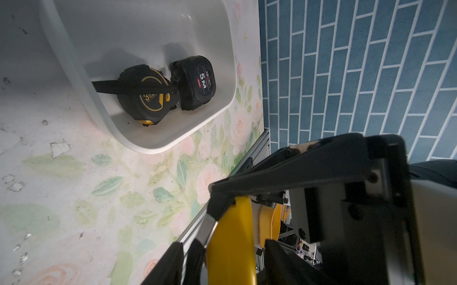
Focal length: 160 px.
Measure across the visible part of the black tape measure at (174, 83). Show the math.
True size ≈ 14.6 cm
Edges: (120, 104), (212, 69)
Size in the image = sqrt((212 - 120)^2 + (104 - 69)^2) = 98 px
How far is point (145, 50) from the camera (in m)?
0.214
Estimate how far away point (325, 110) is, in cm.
57.4
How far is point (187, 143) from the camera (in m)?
0.306
